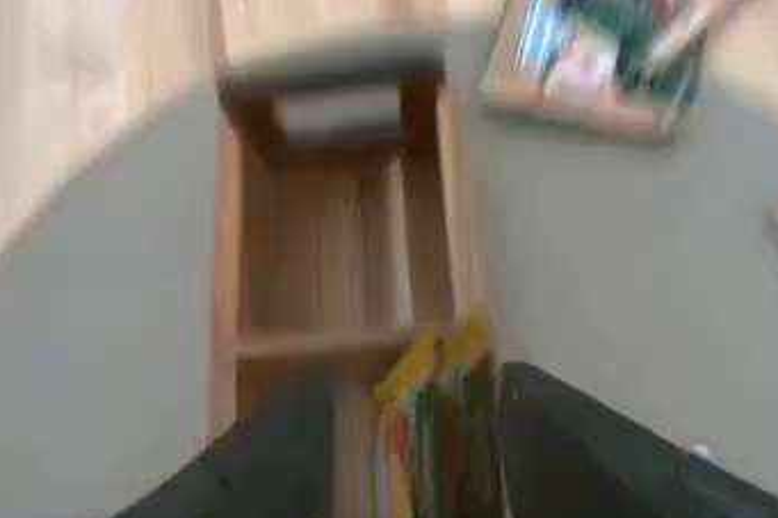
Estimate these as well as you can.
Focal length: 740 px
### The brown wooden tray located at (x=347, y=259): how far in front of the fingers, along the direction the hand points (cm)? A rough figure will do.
15 centimeters.

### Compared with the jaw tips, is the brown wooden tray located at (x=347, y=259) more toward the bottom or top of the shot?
Top.

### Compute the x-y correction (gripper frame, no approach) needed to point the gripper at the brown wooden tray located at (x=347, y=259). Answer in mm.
13 millimeters to the left, 33 millimeters down.

